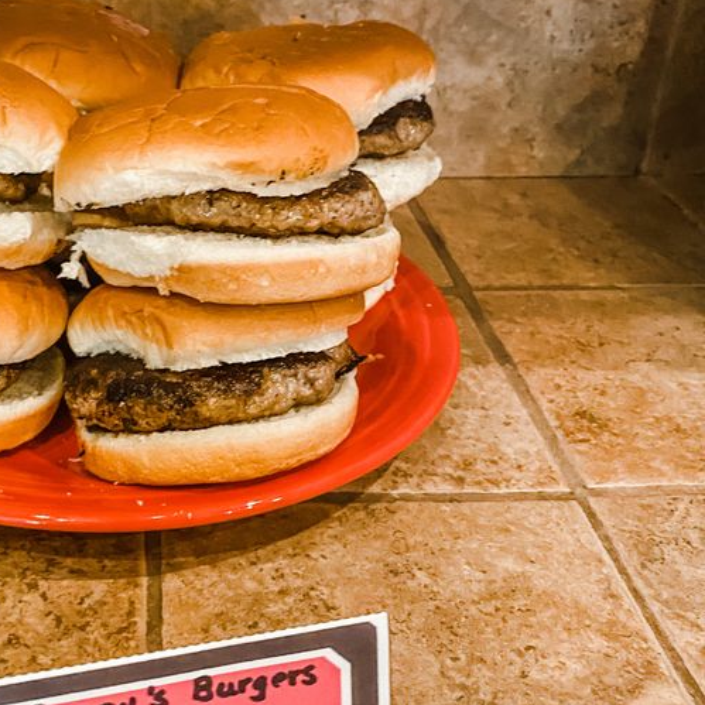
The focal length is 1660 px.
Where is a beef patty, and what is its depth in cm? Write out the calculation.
Position in the image: (255, 211)
Edge pixels: (74, 216), (384, 208)
Span in the image = √((384 − 74)² + (216 − 208)²) = 310 px
Actual span ≈ 10.2 cm
Depth = focal length × actual span / span in the image = 1660 × 10.2 / 310 = 54.6 cm
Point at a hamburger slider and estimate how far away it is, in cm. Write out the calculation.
Position in the image: (225, 197)
Edge pixels: (55, 174), (392, 225)
Span in the image = √((392 − 55)² + (225 − 174)²) = 341 px
Actual span ≈ 11.1 cm
Depth = focal length × actual span / span in the image = 1660 × 11.1 / 341 = 54.0 cm
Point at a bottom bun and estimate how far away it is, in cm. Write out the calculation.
Position in the image: (240, 263)
Edge pixels: (74, 243), (393, 269)
Span in the image = √((393 − 74)² + (269 − 243)²) = 320 px
Actual span ≈ 10.3 cm
Depth = focal length × actual span / span in the image = 1660 × 10.3 / 320 = 53.4 cm
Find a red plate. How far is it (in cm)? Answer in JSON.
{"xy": [105, 505], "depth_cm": 52.3}
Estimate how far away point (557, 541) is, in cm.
54.7
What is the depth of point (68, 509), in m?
0.518
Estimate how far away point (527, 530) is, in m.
0.551
